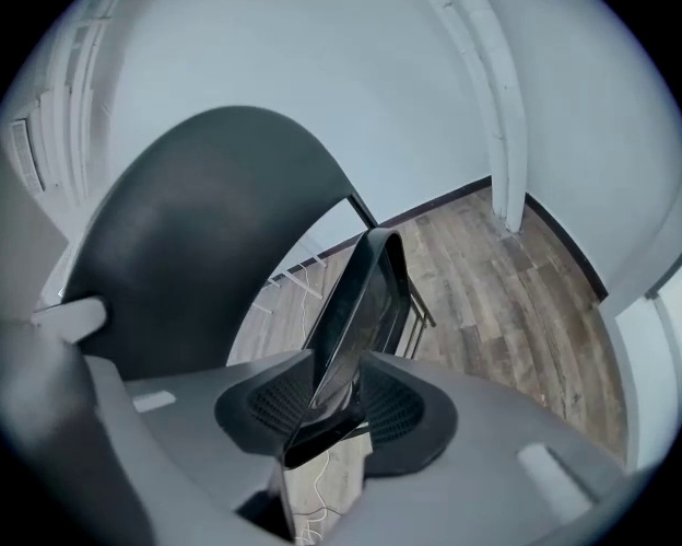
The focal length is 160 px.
Could you check which is nearer to the camera, the surface at x=485, y=309 or the surface at x=368, y=148?
Answer:
the surface at x=485, y=309
Estimate depth: the surface at x=409, y=207. (in cm)
Answer:
116.2 centimeters
Can you tell how far the surface at x=462, y=248 is from the camera in cm?
Answer:
84.9 centimeters
distance the surface at x=462, y=248 and the surface at x=368, y=148
(in cm)
Answer:
82.9 centimeters
What's the z-distance of the surface at x=278, y=339 from the camera in cm?
Answer:
141.0 centimeters
Please compare the surface at x=327, y=248 and the surface at x=389, y=196 and say which is nearer to the camera.
Answer:
the surface at x=389, y=196
how far the surface at x=389, y=196 from the surface at x=485, y=309
(in cm)
Answer:
93.3 centimeters
